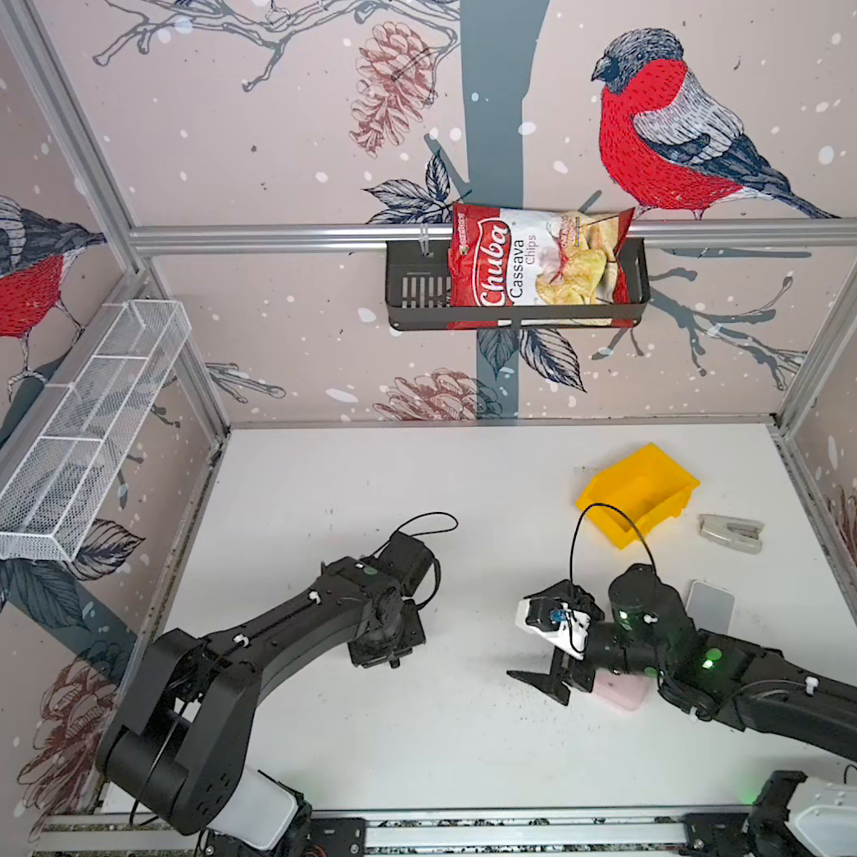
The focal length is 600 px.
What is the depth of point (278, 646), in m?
0.508
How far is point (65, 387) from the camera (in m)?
0.777
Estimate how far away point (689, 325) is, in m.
1.116
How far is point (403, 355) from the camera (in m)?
1.148
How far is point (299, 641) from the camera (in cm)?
52.9
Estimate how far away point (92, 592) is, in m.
0.874
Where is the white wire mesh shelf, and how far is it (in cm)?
(47, 510), 70.9 cm
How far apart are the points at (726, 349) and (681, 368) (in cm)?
8.8
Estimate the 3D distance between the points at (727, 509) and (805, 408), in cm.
30.3
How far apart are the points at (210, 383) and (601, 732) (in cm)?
96.4
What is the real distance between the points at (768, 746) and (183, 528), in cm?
105.1
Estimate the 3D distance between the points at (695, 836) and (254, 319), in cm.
105.7
